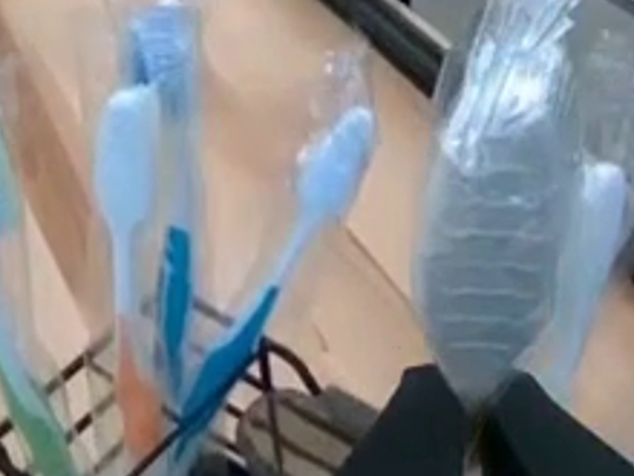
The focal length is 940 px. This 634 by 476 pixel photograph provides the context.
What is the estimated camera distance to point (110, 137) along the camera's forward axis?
0.656ft

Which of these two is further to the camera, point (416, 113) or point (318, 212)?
point (416, 113)

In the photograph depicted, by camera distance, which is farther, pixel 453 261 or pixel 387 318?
pixel 387 318

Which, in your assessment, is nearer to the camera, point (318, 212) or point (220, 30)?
point (318, 212)

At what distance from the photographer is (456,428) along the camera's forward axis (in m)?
0.09

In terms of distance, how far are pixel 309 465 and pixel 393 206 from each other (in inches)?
8.85

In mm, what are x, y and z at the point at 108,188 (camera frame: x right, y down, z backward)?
(-45, -11, -205)

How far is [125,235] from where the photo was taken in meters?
0.21

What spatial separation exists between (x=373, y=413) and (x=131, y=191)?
96 mm

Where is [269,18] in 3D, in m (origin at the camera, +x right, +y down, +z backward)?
(-0.030, -0.142, -0.613)

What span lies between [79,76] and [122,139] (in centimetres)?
38.7

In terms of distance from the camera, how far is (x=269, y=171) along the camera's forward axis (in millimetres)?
493

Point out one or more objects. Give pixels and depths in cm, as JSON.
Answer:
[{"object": "plastic-wrapped toothbrush", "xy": [499, 220], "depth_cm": 9.1}]

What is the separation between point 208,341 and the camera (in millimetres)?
272

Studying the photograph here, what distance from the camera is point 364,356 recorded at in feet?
1.30

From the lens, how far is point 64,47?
1.941ft

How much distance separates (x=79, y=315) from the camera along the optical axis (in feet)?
1.38
